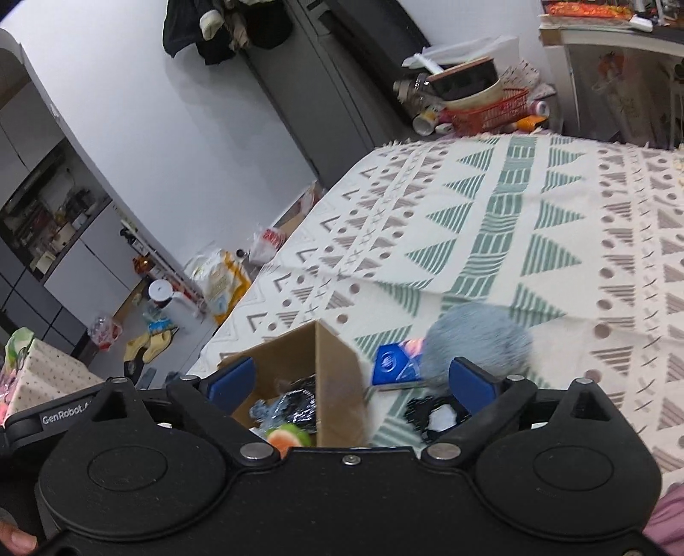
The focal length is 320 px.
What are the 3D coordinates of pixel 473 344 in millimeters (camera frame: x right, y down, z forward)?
(98, 50, 239)

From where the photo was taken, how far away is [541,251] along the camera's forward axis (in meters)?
0.33

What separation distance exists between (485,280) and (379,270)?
0.16 metres

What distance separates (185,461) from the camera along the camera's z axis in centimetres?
4.8

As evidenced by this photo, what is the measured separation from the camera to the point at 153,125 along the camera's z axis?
1.04 meters

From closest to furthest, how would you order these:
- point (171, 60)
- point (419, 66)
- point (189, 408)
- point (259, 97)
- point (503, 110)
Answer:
point (189, 408)
point (503, 110)
point (419, 66)
point (171, 60)
point (259, 97)

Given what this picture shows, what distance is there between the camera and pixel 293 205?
5.388ft

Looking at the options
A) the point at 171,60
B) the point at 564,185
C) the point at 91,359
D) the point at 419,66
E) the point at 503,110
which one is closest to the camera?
the point at 564,185

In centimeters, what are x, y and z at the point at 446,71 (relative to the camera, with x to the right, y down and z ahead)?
(18.5, -40.8, 50.4)

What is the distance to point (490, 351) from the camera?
0.771 feet

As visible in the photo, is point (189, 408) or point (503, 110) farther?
point (503, 110)

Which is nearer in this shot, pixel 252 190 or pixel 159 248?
pixel 159 248

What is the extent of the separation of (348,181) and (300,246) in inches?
7.63

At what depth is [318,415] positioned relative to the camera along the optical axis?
23.1cm

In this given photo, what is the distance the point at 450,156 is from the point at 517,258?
310mm

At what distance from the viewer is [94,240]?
5.780 feet

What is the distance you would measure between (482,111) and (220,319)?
4.058ft

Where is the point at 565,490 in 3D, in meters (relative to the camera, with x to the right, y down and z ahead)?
(0.038, 0.037, 0.038)

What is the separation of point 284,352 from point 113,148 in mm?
1235

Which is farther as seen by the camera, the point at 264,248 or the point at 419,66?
the point at 264,248

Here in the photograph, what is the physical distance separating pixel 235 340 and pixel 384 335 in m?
0.27

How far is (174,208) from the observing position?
120.8 cm

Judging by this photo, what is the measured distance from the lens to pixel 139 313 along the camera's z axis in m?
1.89
